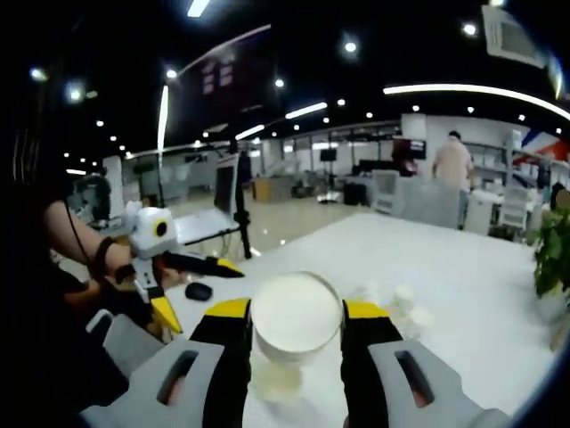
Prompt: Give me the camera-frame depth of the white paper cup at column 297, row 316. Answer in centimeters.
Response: 9.2 centimeters.

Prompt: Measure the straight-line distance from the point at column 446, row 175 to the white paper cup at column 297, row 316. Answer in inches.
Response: 96.1 inches.

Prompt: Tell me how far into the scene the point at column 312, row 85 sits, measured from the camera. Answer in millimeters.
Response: 3397 millimeters.

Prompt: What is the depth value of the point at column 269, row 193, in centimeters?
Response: 521.7 centimeters.

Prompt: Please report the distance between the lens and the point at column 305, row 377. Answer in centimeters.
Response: 24.2 centimeters.

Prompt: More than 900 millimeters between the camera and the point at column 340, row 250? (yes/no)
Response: No.

